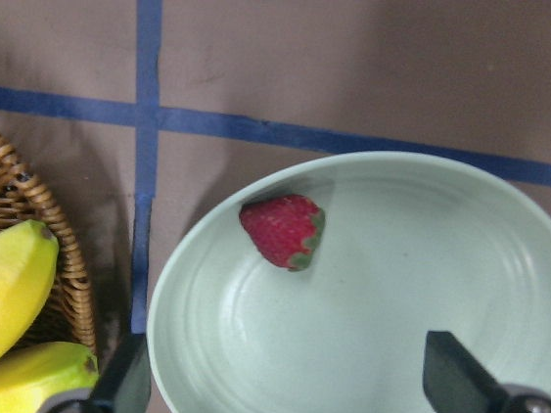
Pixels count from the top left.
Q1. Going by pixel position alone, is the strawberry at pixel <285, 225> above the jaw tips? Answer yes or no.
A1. Yes

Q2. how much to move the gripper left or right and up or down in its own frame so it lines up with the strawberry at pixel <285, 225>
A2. Right: 0.1 cm / up: 3.6 cm

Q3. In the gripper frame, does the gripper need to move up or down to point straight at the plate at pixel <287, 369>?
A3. Down

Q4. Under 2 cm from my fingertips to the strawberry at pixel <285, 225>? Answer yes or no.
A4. No

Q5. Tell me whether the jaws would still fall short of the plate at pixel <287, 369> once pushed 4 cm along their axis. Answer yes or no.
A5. Yes

